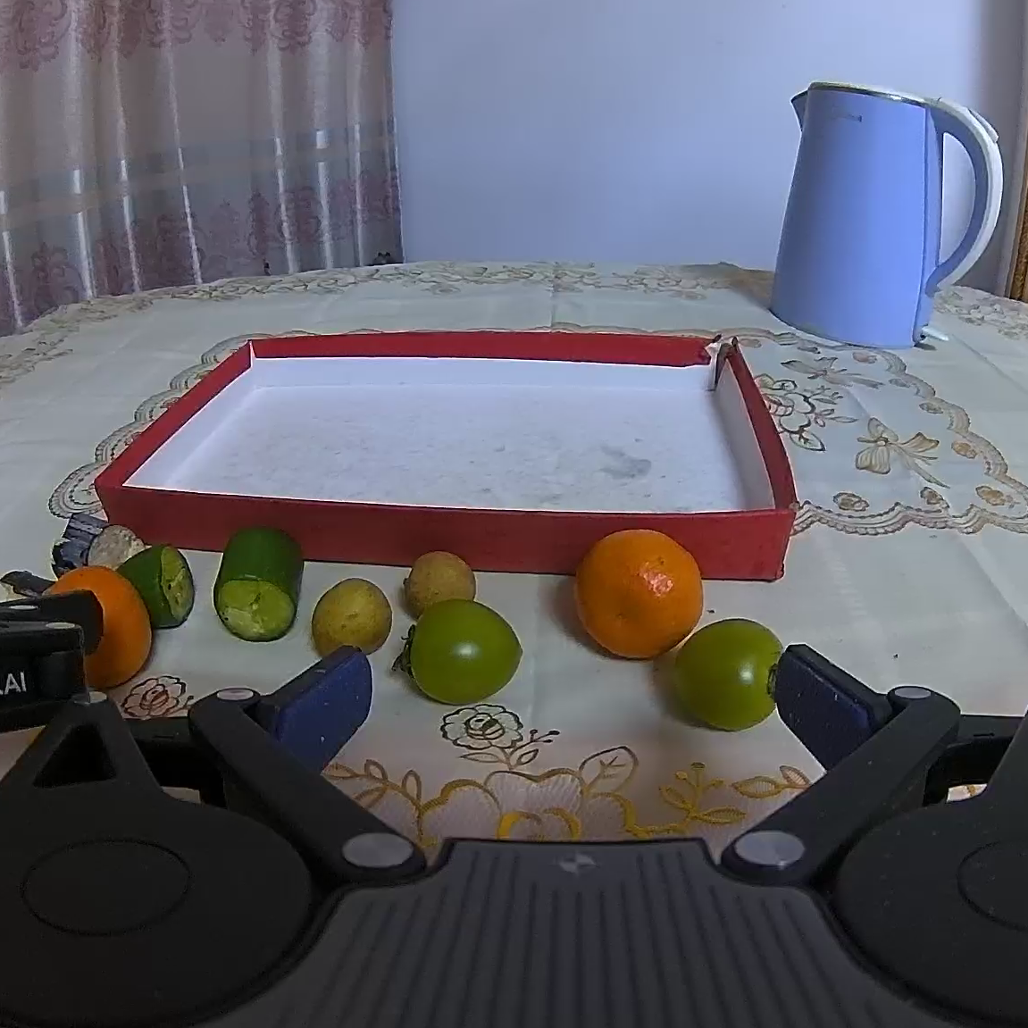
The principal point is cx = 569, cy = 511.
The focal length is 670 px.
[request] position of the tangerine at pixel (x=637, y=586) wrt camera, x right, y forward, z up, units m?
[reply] (0.020, 0.212, -0.029)
